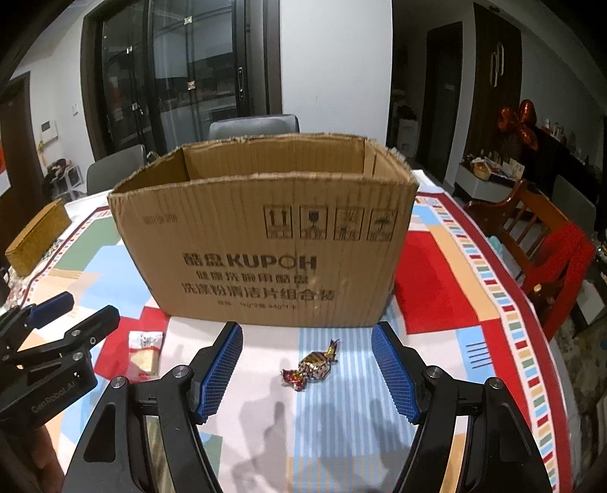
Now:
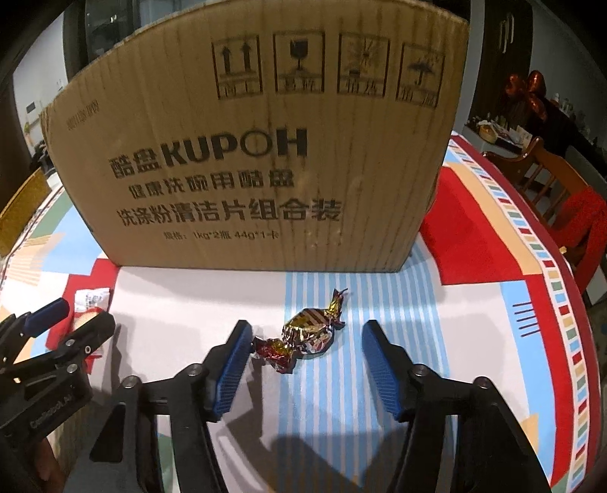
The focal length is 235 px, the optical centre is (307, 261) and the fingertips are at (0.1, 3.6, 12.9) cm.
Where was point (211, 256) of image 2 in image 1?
[249, 317]
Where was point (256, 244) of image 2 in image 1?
[282, 311]
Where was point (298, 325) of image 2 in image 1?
[308, 361]
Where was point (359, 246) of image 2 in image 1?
[347, 313]
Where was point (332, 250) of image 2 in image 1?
[330, 315]
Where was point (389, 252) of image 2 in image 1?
[366, 315]
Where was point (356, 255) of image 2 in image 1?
[345, 318]
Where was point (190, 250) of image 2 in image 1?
[234, 312]
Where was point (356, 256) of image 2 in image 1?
[345, 318]
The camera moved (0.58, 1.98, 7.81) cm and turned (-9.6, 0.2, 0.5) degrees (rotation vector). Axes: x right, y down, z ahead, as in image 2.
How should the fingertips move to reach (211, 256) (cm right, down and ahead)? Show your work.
In image 1: (249, 317)
Lens distortion: small
Without the rotation = (249, 317) rotated by (9.6, -0.2, -0.5) degrees = (250, 277)
Shift in x = 250 - 211 = 39 px
Pixels from centre = 250 - 307 = -57 px
Depth = (focal length * move right - pixels from centre * move ahead) / shift = (235 * 0.58 - (-57) * 7.81) / 39 = (136.3 - (-445.17)) / 39 = 581.47 / 39 = 14.9 cm
Right of the camera ≈ -6.4 cm
Down from the camera ≈ -0.3 cm
From the fingertips = (right, down, depth) - fingertips = (-6.4, -0.3, 14.9) - (0.1, 3.6, 12.9) = (-6.5, -3.9, 2.0) cm
If I closed now, would that point be between the fingertips? no
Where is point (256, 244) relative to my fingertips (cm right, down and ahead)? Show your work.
In image 1: (282, 311)
Lens distortion: too large to triangulate
Depth ≈ 12.9 cm
Right of the camera = (x - centre x) * depth / focal length = (256 - 307) * 12.9 / 235 = -2.8 cm
Down from the camera = (y - centre y) * depth / focal length = (244 - 261) * 12.9 / 235 = -0.9 cm
From the fingertips = (right, down, depth) - fingertips = (-2.8, -0.9, 12.9) - (0.1, 3.6, 12.9) = (-2.9, -4.5, 0.0) cm
If I closed now, would that point be between the fingertips? no
